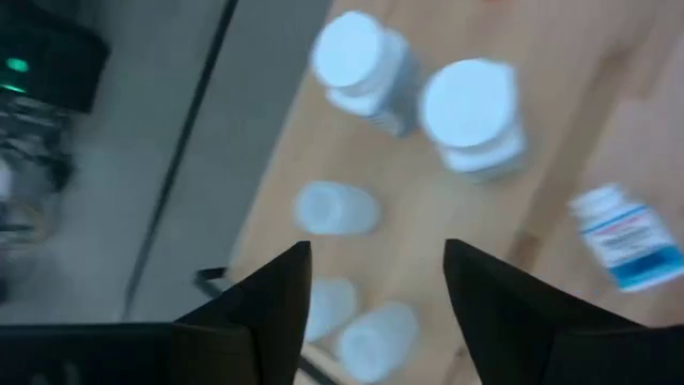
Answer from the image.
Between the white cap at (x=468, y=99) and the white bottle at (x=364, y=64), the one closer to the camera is the white cap.
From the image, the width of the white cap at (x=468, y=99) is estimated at 3.9cm.
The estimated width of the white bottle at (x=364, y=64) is 4.9cm.
